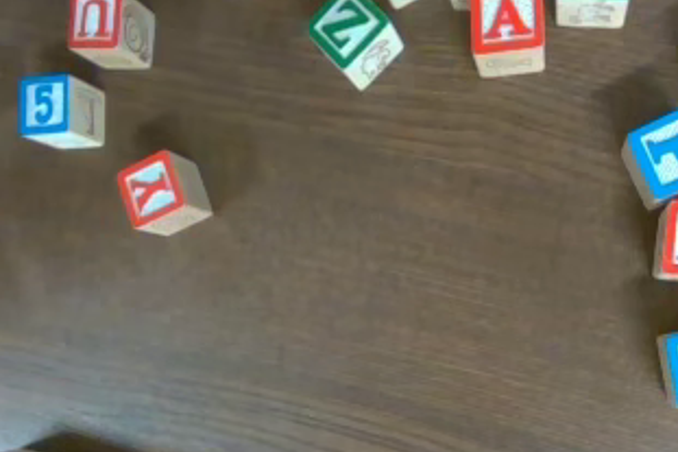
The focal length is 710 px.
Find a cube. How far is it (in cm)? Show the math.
Position in the image: (506, 16)
Endpoints: (471, 28), (543, 28)
Span in pixels = 543 − 471 = 72 px
Actual span ≈ 3.0 cm
Distance from the camera = focal length × actual span / span in pixels = 710 × 3.0 / 72 = 29.6 cm
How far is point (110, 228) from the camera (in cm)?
38.4
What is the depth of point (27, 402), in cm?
39.8
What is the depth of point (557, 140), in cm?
32.4
